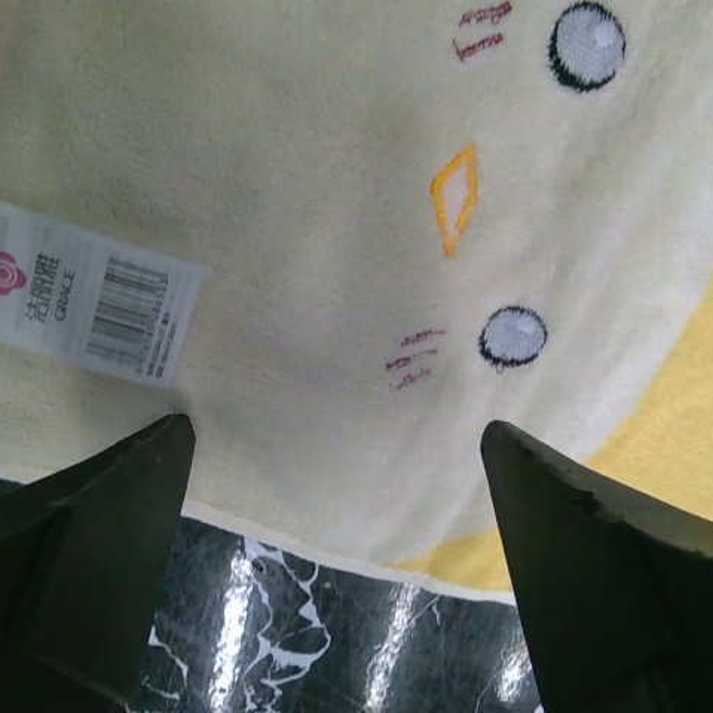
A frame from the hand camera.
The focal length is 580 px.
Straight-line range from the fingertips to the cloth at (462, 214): 2.6 inches.
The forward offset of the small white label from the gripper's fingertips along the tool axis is 0.6 inches.
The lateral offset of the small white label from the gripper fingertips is 2.6 inches to the left.
